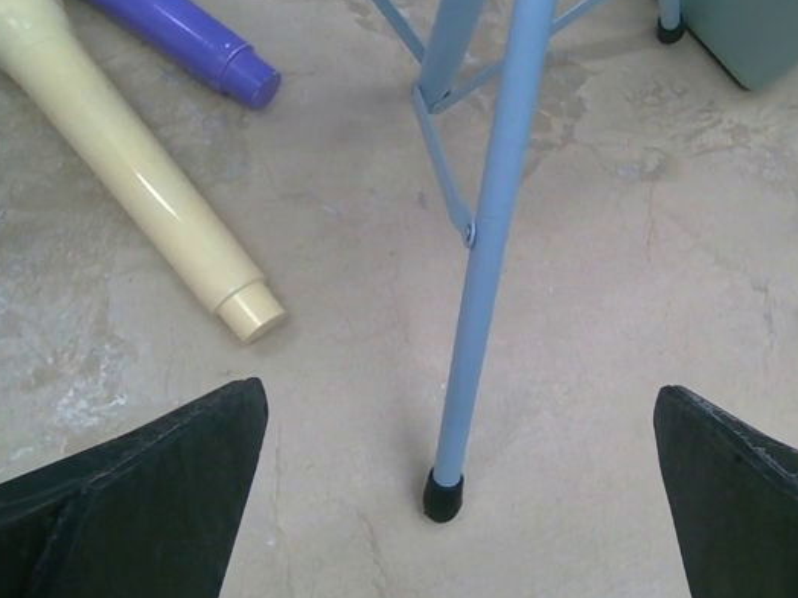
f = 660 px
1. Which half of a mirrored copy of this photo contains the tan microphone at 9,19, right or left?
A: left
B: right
B
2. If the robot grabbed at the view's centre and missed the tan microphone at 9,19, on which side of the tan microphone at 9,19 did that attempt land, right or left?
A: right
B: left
A
